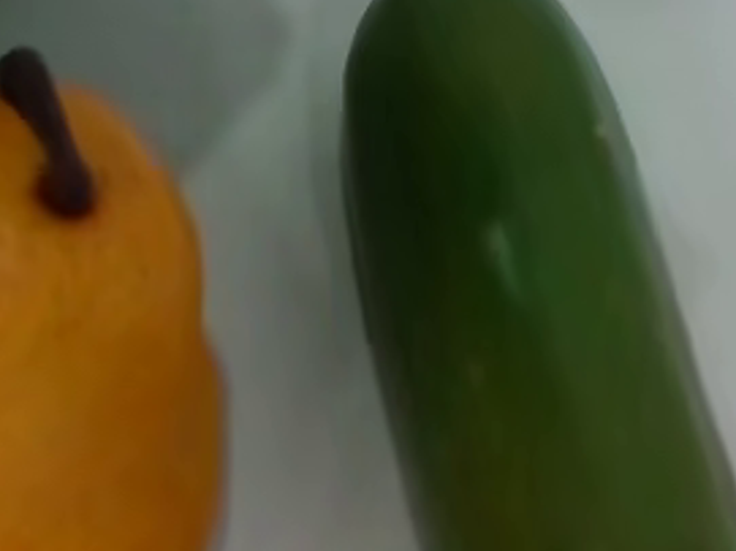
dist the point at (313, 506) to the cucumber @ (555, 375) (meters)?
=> 0.047 m
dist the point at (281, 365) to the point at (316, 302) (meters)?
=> 0.012 m
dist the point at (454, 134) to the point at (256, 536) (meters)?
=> 0.060 m
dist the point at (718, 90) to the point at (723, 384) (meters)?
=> 0.057 m
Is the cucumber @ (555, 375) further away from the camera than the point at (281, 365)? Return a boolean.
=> false
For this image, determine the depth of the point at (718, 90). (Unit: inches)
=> 11.2 in
